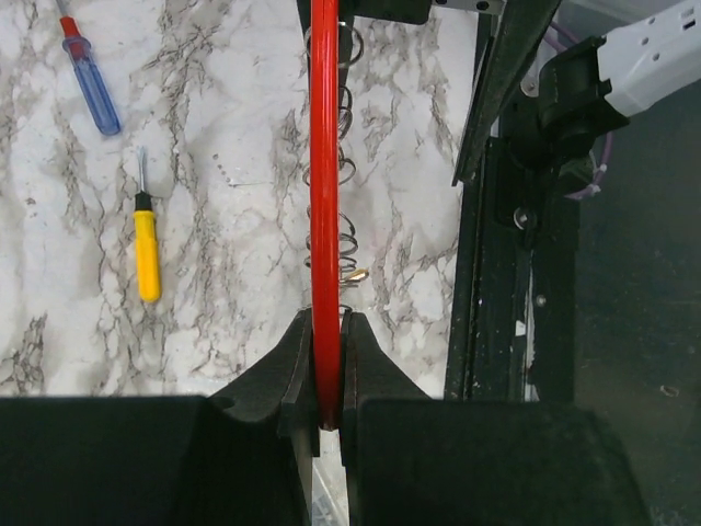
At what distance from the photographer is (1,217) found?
37.3 centimetres

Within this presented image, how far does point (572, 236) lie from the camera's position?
0.52m

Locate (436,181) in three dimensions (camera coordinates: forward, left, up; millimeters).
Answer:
(491, -94, 99)

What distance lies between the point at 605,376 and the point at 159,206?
0.52 meters

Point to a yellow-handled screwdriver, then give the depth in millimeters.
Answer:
[146, 254], 381 millimeters

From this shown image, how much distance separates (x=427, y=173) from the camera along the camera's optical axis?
0.49 meters

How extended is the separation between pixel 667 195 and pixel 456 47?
346mm

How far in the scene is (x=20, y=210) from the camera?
37.8 cm

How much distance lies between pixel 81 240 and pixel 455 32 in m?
0.49

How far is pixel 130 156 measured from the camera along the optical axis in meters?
0.41

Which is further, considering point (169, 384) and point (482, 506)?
point (169, 384)

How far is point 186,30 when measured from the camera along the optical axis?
454 mm

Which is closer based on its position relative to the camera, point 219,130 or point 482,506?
point 482,506

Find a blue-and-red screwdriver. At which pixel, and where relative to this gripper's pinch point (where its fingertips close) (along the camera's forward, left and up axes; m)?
(93, 86), offset (0.249, 0.238, 0.190)

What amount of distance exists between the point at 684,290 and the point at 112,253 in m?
0.66

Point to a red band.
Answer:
(324, 164)

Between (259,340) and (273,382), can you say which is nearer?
(273,382)

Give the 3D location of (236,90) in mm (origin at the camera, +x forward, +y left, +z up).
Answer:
(453, 125, 189)

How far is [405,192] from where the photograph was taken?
1.568ft

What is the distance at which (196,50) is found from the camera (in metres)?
0.45
